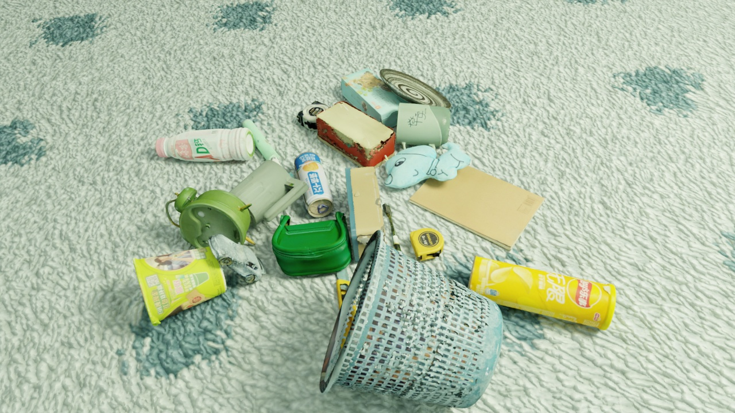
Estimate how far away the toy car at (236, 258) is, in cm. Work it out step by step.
Opposite edges: (208, 239), (261, 275)
True span across the line of sight ≈ 10.5 cm
Span in pixels = √((261 − 208)² + (275 − 239)²) = 64 px
Focal length ≈ 530 px
Distance = focal length × true span ÷ span in pixels = 530 × 10.5 ÷ 64 = 87.0 cm
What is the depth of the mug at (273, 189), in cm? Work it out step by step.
Opposite edges: (251, 225), (302, 181)
True span across the line of sight ≈ 12.4 cm
Span in pixels = √((302 − 251)² + (225 − 181)²) = 67 px
Distance = focal length × true span ÷ span in pixels = 530 × 12.4 ÷ 67 = 98.1 cm
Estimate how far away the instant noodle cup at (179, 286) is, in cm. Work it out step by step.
Opposite edges: (141, 293), (222, 270)
True span across the line of sight ≈ 13.4 cm
Span in pixels = √((222 − 141)² + (293 − 270)²) = 84 px
Distance = focal length × true span ÷ span in pixels = 530 × 13.4 ÷ 84 = 84.5 cm
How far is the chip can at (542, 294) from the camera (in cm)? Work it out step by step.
Opposite edges: (470, 277), (614, 309)
True span across the line of sight ≈ 23.1 cm
Span in pixels = √((614 − 470)² + (309 − 277)²) = 148 px
Distance = focal length × true span ÷ span in pixels = 530 × 23.1 ÷ 148 = 82.7 cm
